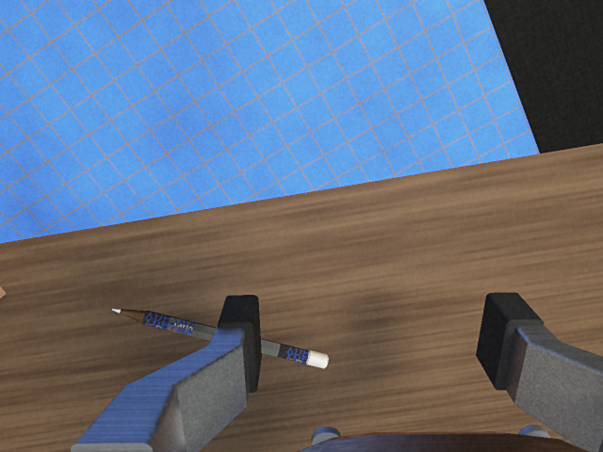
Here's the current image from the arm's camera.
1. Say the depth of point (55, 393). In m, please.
About 0.252 meters
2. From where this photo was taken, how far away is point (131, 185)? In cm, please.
About 20.4 centimeters
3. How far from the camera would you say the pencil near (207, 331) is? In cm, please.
About 22.8 centimeters
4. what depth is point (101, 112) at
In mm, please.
About 190 millimeters
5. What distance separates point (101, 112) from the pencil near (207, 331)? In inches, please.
About 4.7 inches
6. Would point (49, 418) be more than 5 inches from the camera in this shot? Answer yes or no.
Yes
